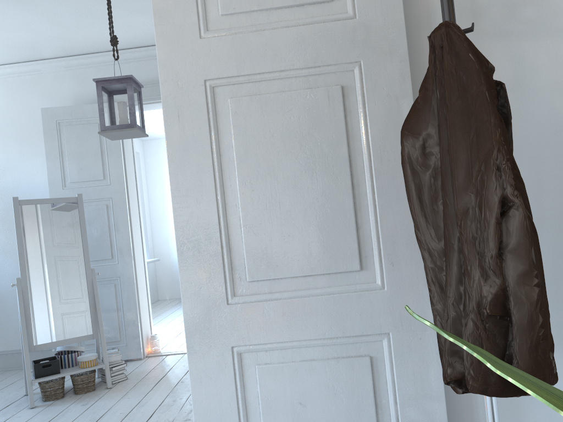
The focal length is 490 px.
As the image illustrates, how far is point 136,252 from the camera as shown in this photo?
4.52 meters

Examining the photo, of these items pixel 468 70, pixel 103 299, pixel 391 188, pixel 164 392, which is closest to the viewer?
pixel 468 70

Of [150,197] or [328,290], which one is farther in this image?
[150,197]

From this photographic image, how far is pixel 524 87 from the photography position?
4.40 ft

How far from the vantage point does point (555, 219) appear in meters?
1.33

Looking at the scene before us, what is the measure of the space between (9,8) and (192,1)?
9.48 feet

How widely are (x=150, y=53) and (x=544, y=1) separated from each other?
3739 mm

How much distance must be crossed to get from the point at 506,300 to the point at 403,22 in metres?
0.78

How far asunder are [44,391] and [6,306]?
58.2 inches

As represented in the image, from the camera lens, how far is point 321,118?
4.22 feet

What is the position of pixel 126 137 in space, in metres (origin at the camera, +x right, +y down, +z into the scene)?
(-0.94, -0.50, 2.95)

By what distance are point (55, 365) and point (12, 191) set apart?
6.26 ft

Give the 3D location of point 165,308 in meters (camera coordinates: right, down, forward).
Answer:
(-1.78, 1.36, 7.46)

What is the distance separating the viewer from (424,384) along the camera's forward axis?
1268 mm

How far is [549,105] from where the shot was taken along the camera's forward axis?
1336mm

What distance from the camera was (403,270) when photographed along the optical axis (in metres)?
1.27

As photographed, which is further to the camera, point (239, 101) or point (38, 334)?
point (38, 334)

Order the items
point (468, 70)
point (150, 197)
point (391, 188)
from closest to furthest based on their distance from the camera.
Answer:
point (468, 70)
point (391, 188)
point (150, 197)

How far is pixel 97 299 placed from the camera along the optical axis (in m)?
3.77

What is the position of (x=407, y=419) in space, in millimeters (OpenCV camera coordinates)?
(329, 520, 1270)

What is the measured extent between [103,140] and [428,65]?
3.67m

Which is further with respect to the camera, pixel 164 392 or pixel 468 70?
pixel 164 392

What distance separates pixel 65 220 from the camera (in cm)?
377
